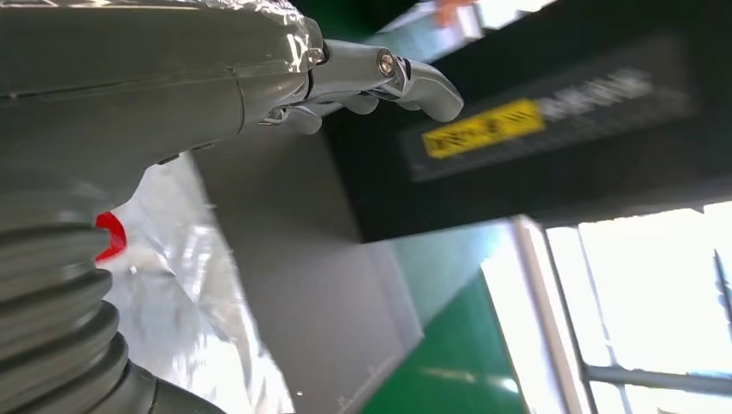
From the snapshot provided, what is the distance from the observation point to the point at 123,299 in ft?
0.751

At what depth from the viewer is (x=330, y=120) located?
380 millimetres
